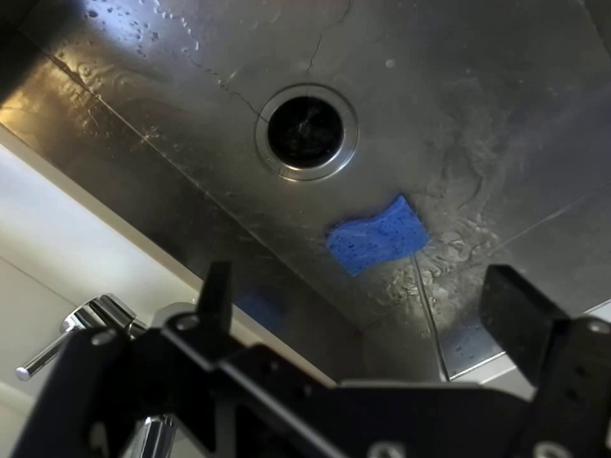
**Please estimate how far the spot at 222,305 lies from the blue sponge at 378,237.**
Around 47.6 cm.

**Taking depth into account, what's the distance between the drain at 305,130 and the spot at 84,208?**
Close to 25.6 cm.

**At what distance from the camera does the drain at 305,130 appear?**
52.7 cm, roughly.

